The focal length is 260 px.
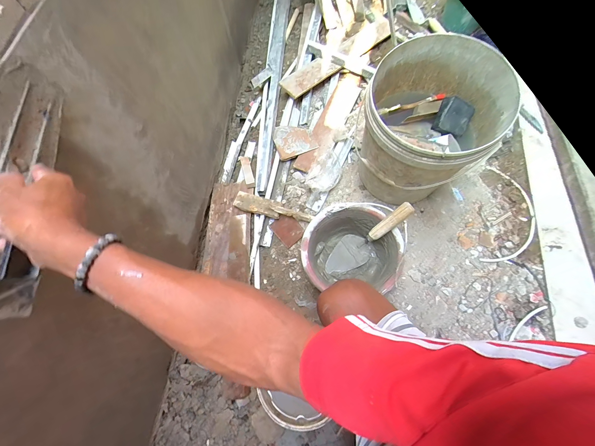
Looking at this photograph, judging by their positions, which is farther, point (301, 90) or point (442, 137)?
point (301, 90)

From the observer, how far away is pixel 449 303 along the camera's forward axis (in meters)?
0.743

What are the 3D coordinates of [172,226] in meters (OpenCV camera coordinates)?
(-0.316, 0.009, 0.662)

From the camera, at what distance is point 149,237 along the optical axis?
589 mm

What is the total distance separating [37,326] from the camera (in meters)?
0.357

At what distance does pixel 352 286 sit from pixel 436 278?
44.6 centimetres

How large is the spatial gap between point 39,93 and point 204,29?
567 mm

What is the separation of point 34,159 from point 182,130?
0.373 metres

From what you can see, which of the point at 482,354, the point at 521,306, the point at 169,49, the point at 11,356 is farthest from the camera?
the point at 521,306

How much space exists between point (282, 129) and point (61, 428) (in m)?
0.871

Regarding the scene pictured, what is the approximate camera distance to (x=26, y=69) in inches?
12.42

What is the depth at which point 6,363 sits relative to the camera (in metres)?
0.323

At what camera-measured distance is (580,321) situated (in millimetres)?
698

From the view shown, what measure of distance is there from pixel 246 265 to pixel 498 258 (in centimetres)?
75.9

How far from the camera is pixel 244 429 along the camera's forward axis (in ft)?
2.164

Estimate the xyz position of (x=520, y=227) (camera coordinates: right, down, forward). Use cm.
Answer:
(71.0, 1.3, 83.9)

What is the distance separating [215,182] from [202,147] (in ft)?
0.454

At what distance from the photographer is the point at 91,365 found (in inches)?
17.40

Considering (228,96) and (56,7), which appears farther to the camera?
(228,96)

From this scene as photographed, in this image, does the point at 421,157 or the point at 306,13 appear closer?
the point at 421,157

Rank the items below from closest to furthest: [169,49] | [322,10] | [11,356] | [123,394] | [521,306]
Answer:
[11,356] → [123,394] → [169,49] → [521,306] → [322,10]

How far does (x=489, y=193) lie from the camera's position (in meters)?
0.861

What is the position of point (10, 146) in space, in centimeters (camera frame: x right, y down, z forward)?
(-32.8, -8.7, 30.1)
